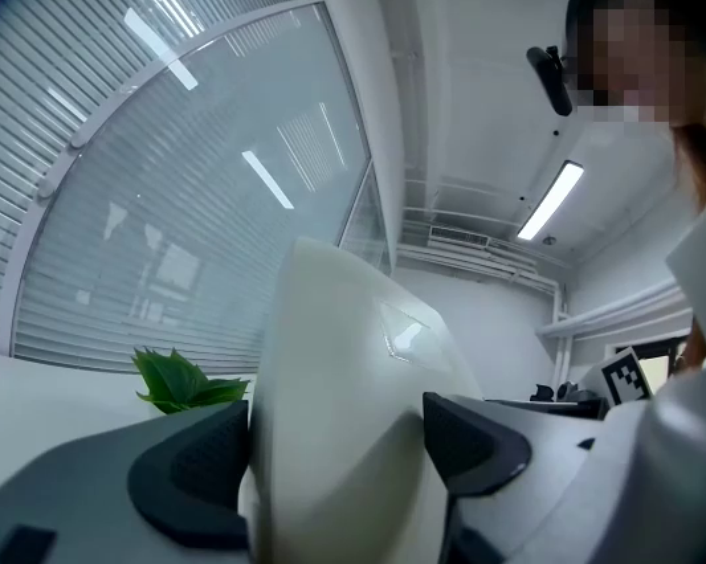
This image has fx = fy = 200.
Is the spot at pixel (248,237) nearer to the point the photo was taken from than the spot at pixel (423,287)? Yes.
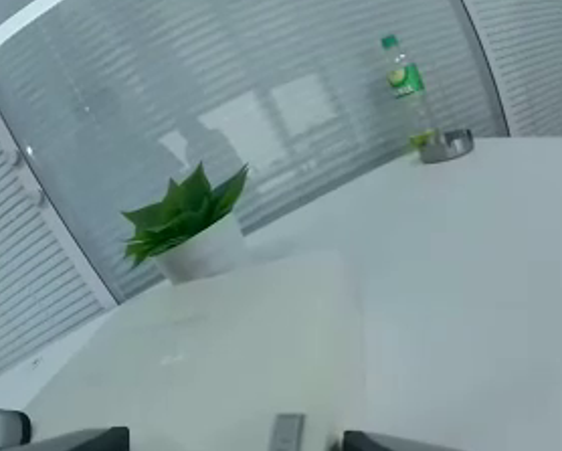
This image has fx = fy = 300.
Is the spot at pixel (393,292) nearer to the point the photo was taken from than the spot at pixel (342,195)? Yes.
